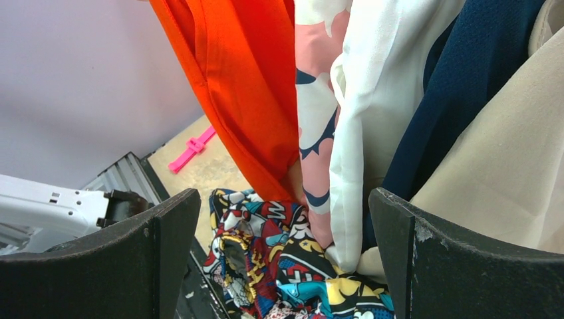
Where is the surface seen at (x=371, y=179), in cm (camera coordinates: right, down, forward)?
(6.6, 1.2, 22.7)

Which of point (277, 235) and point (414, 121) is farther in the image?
point (277, 235)

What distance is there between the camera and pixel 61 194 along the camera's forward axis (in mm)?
411

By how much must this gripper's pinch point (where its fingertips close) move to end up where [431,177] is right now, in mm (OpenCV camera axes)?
(82, -8, 11)

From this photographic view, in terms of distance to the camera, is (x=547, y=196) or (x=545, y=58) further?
(x=547, y=196)

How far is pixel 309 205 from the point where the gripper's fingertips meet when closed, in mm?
166

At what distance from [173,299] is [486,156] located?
0.148 m

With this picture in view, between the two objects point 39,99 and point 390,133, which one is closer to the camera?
point 390,133

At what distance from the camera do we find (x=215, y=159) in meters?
0.651

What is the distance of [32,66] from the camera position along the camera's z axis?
534 millimetres

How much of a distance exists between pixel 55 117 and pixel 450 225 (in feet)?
2.462

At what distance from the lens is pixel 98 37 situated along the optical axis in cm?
57.1

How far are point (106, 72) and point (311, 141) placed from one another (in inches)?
22.84

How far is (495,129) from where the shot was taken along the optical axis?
0.396 feet

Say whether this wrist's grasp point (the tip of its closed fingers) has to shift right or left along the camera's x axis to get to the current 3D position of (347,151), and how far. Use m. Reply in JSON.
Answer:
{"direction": "right", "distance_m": 0.042}

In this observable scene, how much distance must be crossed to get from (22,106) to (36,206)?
300mm

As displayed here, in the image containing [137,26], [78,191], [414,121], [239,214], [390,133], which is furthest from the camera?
[137,26]

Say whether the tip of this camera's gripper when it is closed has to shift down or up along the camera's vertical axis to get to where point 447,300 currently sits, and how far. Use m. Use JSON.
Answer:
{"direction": "down", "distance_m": 0.022}

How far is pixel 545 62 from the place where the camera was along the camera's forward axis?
0.100 meters

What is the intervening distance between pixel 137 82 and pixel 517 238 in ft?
2.384

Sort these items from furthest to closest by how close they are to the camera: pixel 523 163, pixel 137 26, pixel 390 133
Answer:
1. pixel 137 26
2. pixel 390 133
3. pixel 523 163

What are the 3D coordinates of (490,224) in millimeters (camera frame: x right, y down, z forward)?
(111, 33, 156)

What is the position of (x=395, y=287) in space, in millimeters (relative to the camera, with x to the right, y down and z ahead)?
(43, 50, 115)

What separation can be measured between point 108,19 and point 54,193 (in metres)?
0.366

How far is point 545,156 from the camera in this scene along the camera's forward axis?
118 mm

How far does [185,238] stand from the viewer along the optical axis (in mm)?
128

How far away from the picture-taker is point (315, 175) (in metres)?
0.266
